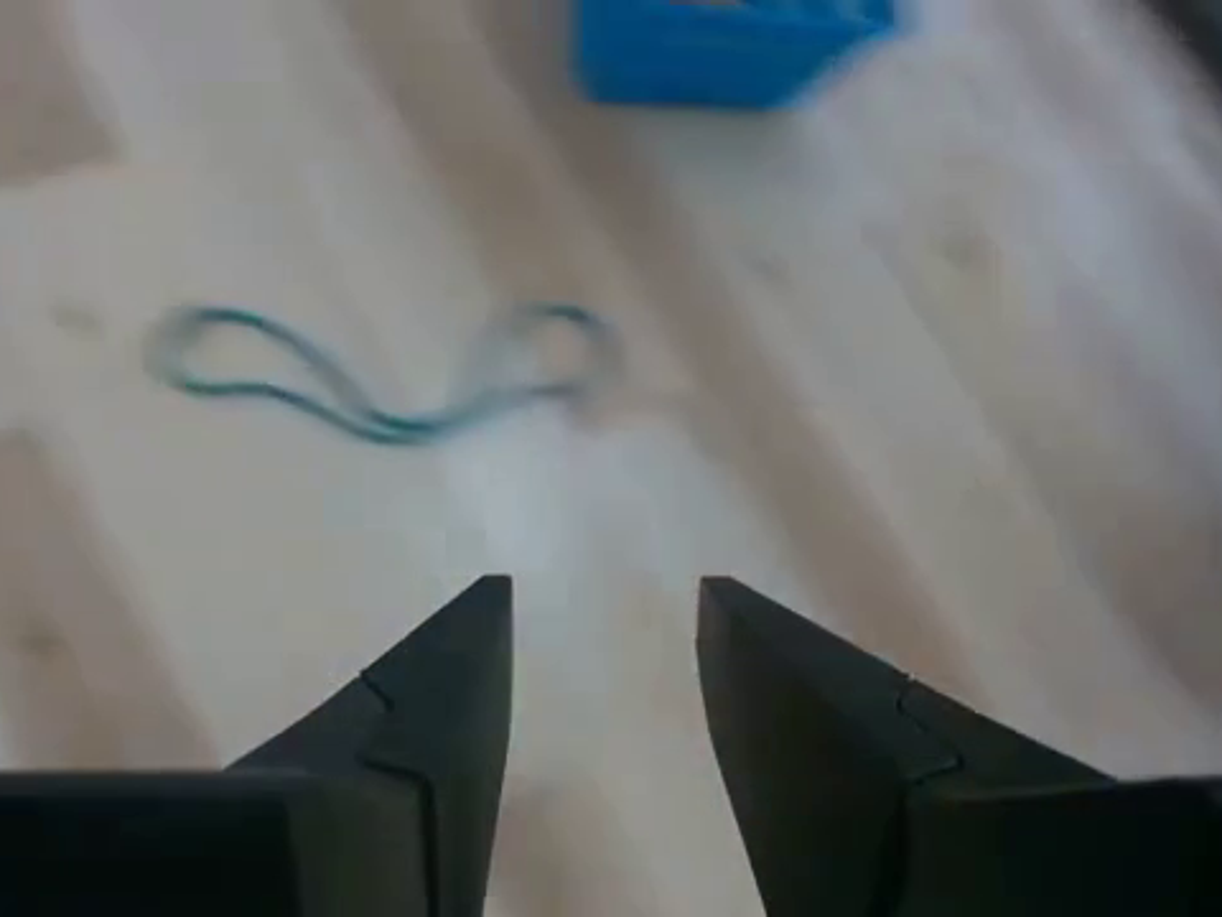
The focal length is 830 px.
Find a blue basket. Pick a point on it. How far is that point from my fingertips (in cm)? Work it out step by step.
Where the fingertips would meet: pixel (610, 605), depth ≈ 10.9 cm
Blue basket: pixel (665, 52), depth ≈ 28.4 cm
Forward = object depth − fingertip depth = 28.4 − 10.9 = 17.5 cm
Right of the fingertips ≈ 3.6 cm
Down from the fingertips ≈ -16.0 cm
Straight-line distance = √(forward² + right² + down²) = √(17.5² + 3.6² + (-16.0)²) = 24.0 cm
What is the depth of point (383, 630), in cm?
23.7
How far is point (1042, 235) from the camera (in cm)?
35.3
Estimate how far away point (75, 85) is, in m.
0.27
